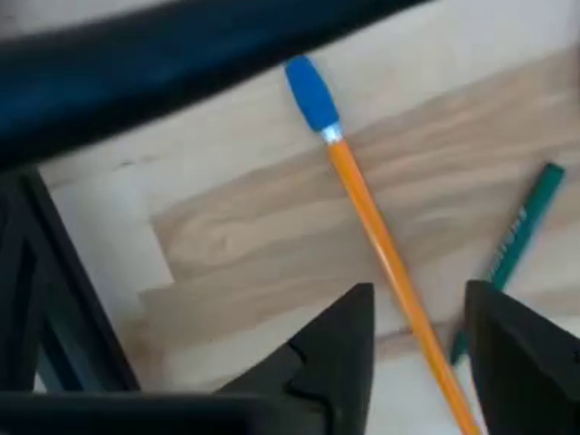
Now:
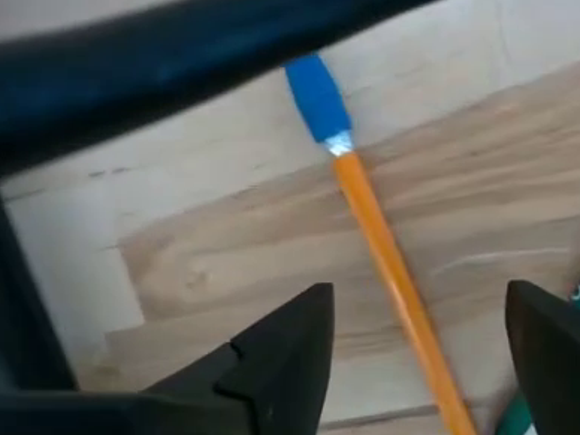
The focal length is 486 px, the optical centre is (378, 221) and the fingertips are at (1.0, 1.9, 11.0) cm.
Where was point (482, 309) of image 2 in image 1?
[441, 253]
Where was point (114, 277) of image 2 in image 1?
[146, 247]
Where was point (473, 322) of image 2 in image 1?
[433, 262]
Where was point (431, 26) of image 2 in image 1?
[395, 40]
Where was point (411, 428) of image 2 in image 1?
[391, 347]
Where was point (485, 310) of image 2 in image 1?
[443, 253]
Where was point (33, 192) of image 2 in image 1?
[69, 180]
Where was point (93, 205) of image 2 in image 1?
[124, 190]
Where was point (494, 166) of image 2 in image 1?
[446, 146]
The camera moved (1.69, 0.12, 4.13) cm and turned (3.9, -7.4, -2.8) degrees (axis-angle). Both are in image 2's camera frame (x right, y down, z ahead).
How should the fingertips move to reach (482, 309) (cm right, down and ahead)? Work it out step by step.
In image 1: (441, 253)
Lens distortion: small
Corrected for the turn = (441, 253) rotated by (-3.9, 7.4, 2.8) degrees = (504, 292)
Shift in x = 504 - 482 = 22 px
Pixels from centre = 504 - 378 = 126 px
Depth = (focal length × move right - pixels from centre × move ahead) / shift = (486 × 1.69 - 126 × 4.13) / 22 = (821.34 - 520.38) / 22 = 300.96 / 22 = 13.7 cm
Right of the camera = (x - centre x) × depth / focal length = (482 - 378) × 13.7 / 486 = 2.9 cm
Down from the camera = (y - centre y) × depth / focal length = (309 - 221) × 13.7 / 486 = 2.5 cm
From the fingertips = (right, down, depth) - fingertips = (2.9, 2.5, 13.7) - (1.0, 1.9, 11.0) = (1.9, 0.6, 2.7) cm
Between the fingers? no
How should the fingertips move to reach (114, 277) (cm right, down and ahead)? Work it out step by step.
In image 1: (146, 247)
Lens distortion: small
Corrected for the turn = (146, 247) rotated by (-3.9, 7.4, 2.8) degrees = (216, 269)
Shift in x = 216 - 114 = 102 px
Pixels from centre = 216 - 378 = -162 px
Depth = (focal length × move right - pixels from centre × move ahead) / shift = (486 × 1.69 - (-162) × 4.13) / 102 = (821.34 - (-669.06)) / 102 = 1490.4 / 102 = 14.6 cm
Right of the camera = (x - centre x) × depth / focal length = (114 - 378) × 14.6 / 486 = -7.9 cm
Down from the camera = (y - centre y) × depth / focal length = (277 - 221) × 14.6 / 486 = 1.7 cm
From the fingertips = (right, down, depth) - fingertips = (-7.9, 1.7, 14.6) - (1.0, 1.9, 11.0) = (-8.9, -0.2, 3.6) cm
Between the fingers? no
